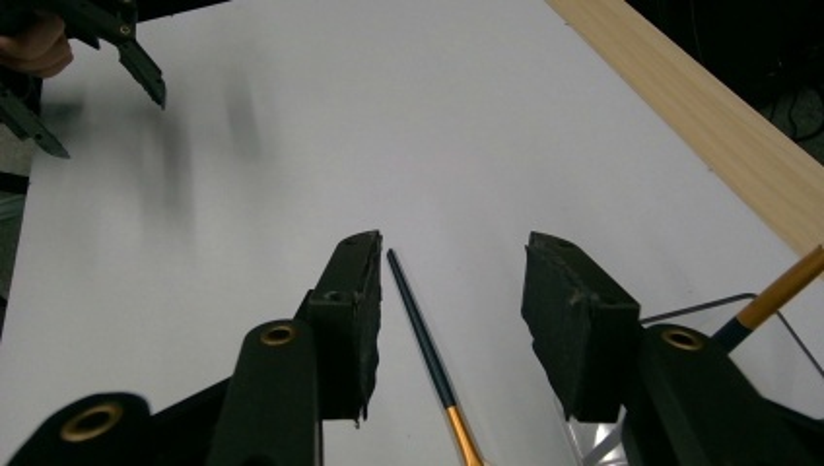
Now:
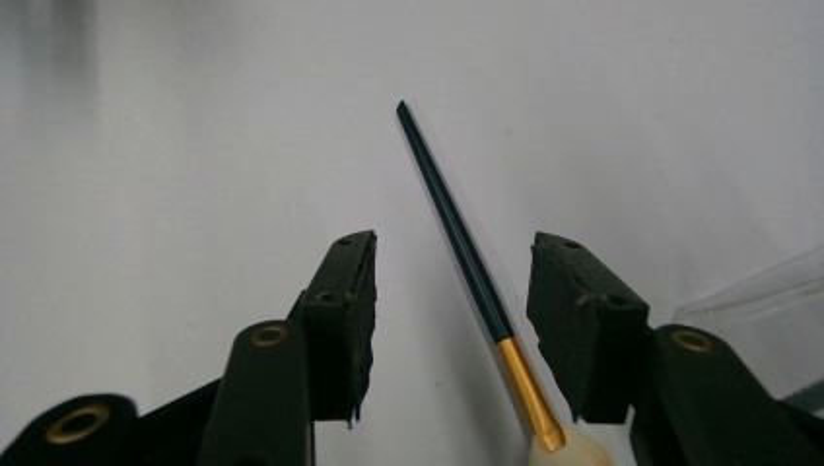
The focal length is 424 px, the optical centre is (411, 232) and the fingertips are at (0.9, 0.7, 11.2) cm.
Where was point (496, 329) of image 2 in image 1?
[444, 398]
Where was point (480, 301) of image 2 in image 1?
[433, 375]
